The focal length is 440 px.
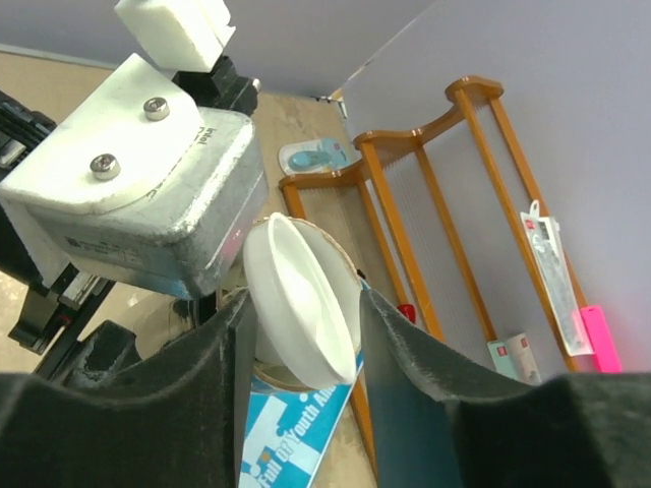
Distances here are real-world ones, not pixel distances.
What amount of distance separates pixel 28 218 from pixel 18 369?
412 mm

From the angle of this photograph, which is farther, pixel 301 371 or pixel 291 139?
pixel 291 139

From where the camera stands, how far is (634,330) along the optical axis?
547 mm

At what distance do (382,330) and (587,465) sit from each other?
0.235 ft

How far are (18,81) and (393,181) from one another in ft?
1.793

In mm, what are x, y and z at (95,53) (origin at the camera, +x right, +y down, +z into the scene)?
(-314, -260, 592)

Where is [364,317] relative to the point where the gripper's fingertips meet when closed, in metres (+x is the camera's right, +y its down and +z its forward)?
(0.017, 0.003, -0.024)

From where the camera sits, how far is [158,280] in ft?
0.333

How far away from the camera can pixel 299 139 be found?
77.2 centimetres

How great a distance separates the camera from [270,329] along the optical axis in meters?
0.140

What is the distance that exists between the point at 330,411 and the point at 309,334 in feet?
1.564

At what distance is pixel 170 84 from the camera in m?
0.107

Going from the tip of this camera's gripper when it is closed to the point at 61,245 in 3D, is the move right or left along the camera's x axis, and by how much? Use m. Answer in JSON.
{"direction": "left", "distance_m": 0.058}

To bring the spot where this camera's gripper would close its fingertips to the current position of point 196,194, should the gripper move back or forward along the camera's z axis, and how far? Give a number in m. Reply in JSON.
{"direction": "back", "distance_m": 0.058}

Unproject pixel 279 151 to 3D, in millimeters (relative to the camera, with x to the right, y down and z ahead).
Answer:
(-77, -151, 729)

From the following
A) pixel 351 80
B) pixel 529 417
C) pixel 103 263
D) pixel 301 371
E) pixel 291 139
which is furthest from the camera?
pixel 351 80

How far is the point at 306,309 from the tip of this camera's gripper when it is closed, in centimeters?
0.5

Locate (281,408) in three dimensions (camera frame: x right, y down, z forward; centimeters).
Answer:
(-5.7, 20.9, 55.5)

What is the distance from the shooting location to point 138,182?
0.294 ft

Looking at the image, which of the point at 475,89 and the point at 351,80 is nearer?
the point at 475,89

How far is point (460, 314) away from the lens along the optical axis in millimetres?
685

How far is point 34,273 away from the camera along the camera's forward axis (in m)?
0.150

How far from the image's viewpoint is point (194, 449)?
0.066 metres

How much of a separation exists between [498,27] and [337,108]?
32.5 cm

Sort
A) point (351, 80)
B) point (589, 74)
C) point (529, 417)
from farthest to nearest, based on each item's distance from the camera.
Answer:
point (351, 80)
point (589, 74)
point (529, 417)

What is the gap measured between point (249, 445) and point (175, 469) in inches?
20.11

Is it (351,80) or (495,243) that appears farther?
(351,80)
